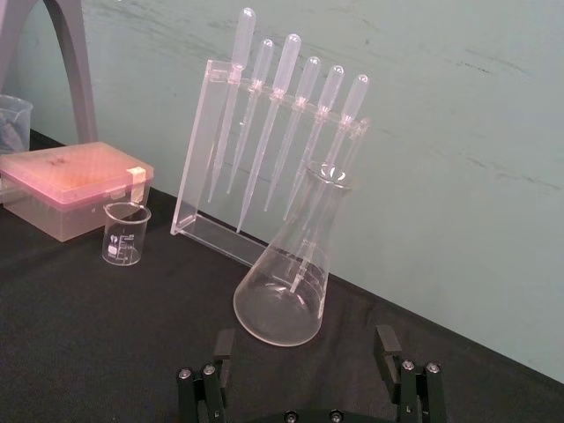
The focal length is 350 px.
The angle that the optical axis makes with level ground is 26°.
